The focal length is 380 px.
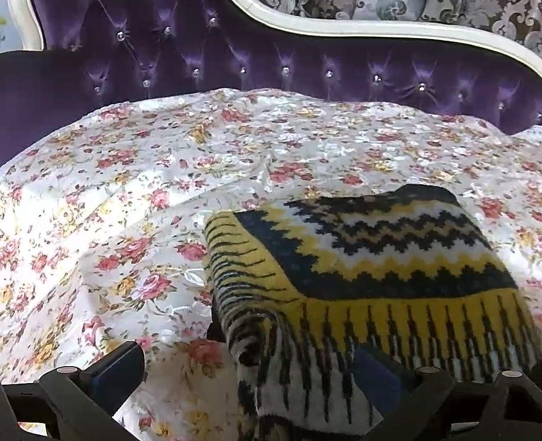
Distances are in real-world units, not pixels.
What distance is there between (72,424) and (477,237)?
25.1cm

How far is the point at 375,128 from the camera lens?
568mm

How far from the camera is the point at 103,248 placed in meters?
0.324

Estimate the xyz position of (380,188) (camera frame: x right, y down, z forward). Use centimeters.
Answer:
(11.6, -3.5, 39.3)

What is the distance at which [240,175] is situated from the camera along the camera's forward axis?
41.1cm

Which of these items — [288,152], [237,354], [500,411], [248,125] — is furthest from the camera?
[248,125]

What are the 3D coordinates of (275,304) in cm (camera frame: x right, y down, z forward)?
(0.2, 4.1, 18.3)

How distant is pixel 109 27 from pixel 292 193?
0.577m

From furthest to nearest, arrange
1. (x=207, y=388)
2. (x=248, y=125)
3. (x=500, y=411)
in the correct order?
1. (x=248, y=125)
2. (x=207, y=388)
3. (x=500, y=411)

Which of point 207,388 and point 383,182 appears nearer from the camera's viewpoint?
point 207,388

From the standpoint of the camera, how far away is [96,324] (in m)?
0.215

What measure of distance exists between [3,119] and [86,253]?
377 millimetres

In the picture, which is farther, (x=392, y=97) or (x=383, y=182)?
(x=392, y=97)

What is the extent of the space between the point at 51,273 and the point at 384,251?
302 millimetres

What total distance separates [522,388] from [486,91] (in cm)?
75.0

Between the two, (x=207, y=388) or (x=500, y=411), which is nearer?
(x=500, y=411)

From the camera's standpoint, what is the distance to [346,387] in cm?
14.9

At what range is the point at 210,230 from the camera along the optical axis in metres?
0.245

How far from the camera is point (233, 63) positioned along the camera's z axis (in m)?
0.737

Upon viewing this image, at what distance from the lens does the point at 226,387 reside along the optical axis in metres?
0.186

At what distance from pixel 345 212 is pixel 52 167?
388 mm

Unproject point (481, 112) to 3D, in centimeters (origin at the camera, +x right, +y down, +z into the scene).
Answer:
(42.8, -22.8, 67.0)

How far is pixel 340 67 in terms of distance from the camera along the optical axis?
28.04 inches
